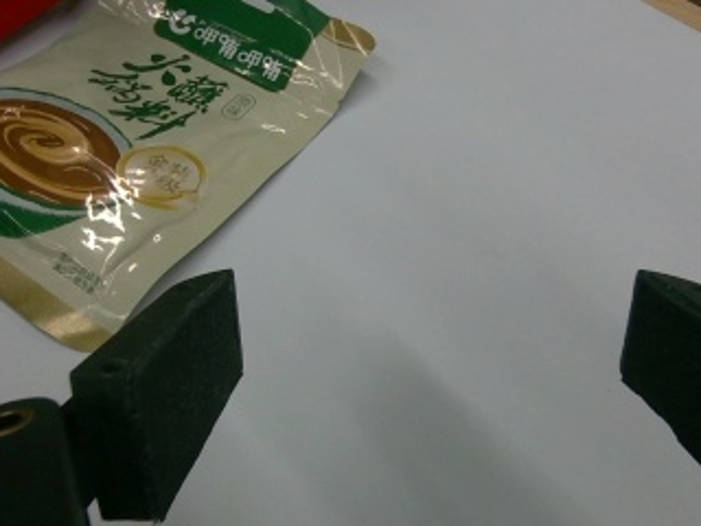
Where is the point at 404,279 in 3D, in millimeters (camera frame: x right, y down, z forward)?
(20, 6, 171)

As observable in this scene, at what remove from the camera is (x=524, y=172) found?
0.206 meters

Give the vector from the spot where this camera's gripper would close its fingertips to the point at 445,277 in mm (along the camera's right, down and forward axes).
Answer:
(17, -1, 61)

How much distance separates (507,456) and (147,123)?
0.577 feet

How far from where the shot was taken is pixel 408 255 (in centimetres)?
17.7

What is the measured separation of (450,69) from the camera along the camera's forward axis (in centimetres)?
24.4

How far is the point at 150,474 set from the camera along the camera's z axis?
6.6 cm

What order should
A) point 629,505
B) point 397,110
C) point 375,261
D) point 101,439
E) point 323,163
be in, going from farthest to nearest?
point 397,110
point 323,163
point 375,261
point 629,505
point 101,439

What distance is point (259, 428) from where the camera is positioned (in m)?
0.140

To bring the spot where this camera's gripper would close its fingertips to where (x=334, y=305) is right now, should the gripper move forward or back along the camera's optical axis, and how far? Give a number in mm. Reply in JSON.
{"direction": "forward", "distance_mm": 52}

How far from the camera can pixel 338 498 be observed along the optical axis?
131 mm

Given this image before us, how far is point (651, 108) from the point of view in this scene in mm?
238

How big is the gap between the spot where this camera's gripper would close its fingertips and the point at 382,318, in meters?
0.053

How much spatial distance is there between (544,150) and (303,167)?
0.111m

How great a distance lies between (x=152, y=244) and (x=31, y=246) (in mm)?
36

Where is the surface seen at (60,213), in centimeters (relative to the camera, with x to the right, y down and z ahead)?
(-9.5, -1.6, 16.4)

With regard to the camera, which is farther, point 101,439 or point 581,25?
point 581,25

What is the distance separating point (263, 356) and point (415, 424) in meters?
0.051

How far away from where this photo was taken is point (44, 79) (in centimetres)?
19.2

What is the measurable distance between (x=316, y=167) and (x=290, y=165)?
0.011 m

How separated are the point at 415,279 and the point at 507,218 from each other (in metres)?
0.051

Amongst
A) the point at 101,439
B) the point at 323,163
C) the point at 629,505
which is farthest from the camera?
the point at 323,163

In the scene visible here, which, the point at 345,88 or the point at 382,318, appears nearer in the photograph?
the point at 382,318

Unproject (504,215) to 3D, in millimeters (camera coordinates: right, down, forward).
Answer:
(63, -19, 190)

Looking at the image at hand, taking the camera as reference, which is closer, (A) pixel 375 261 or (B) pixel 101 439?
(B) pixel 101 439

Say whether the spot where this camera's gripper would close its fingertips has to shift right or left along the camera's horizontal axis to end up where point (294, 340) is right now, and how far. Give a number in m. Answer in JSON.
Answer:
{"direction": "left", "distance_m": 0.036}

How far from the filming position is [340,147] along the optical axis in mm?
205
